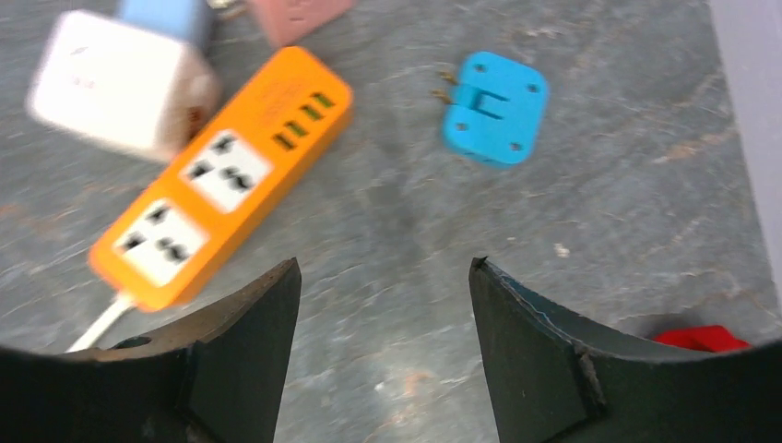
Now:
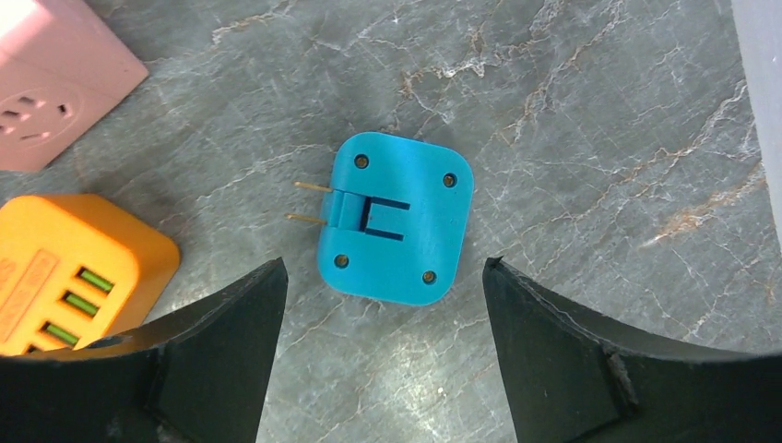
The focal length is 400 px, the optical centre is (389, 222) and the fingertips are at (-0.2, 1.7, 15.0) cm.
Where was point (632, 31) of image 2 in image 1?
[648, 25]
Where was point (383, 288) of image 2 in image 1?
[486, 148]
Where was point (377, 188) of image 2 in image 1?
[488, 86]
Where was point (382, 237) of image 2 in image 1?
[488, 116]
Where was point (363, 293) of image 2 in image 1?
[474, 148]
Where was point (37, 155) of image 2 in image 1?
[288, 36]
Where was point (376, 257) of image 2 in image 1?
[483, 127]
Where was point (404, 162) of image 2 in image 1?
[506, 73]
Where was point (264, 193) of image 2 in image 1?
[409, 87]
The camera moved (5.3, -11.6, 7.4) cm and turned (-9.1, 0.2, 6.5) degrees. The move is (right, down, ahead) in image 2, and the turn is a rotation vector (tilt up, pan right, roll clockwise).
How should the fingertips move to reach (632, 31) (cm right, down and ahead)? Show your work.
Match in image 1: (648, 25)
Lens distortion: small
Without the rotation = (648, 25) rotated by (9.1, -0.2, -6.5) degrees = (643, -93)
Disparity in y = -93 − 31 = -124 px
Pixels from centre = -93 − 222 = -315 px
Depth = (focal length × move down − pixels from centre × move ahead) / disparity = (400 × (-11.6) − (-315) × 7.4) / (-124) = (-4640 − (-2331)) / (-124) = -2309 / (-124) = 18.6 cm
Right of the camera ≈ 11.5 cm
Down from the camera ≈ -9.0 cm
Offset = (right, down, depth) − fingertips = (11.5, -9.0, 18.6) − (-0.2, 1.7, 15.0) = (11.7, -10.7, 3.6) cm
Is that point where the fingertips would close? no
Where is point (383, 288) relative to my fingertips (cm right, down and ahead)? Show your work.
Match in image 1: (486, 148)
Lens distortion: small
Without the rotation = (486, 148) rotated by (9.1, -0.2, -6.5) degrees = (476, 69)
Disparity in y = 69 − 288 = -219 px
Pixels from centre = 69 − 222 = -153 px
Depth = (focal length × move down − pixels from centre × move ahead) / disparity = (400 × (-11.6) − (-153) × 7.4) / (-219) = (-4640 − (-1132.2)) / (-219) = -3507.8 / (-219) = 16.0 cm
Right of the camera = (x − centre x) × depth / focal length = (383 − 389) × 16.0 / 400 = -0.2 cm
Down from the camera = (y − centre y) × depth / focal length = (288 − 222) × 16.0 / 400 = 2.6 cm
Offset = (right, down, depth) − fingertips = (-0.2, 2.6, 16.0) − (-0.2, 1.7, 15.0) = (0.0, 0.9, 1.0) cm
Is that point where the fingertips would close? maybe
